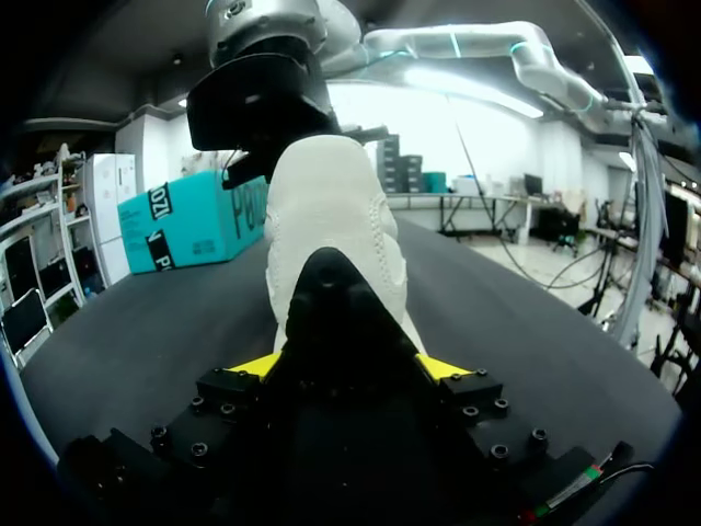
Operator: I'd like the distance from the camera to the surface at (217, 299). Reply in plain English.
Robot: 22 centimetres from the camera.
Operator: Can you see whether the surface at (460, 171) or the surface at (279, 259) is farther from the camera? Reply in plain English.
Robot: Probably the surface at (460, 171).
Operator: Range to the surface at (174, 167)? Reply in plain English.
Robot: About 256 centimetres from the camera.
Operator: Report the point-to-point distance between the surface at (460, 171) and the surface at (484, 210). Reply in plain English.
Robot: Around 82 centimetres, point to point.
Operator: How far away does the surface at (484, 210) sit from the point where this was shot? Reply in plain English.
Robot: Its depth is about 328 centimetres.
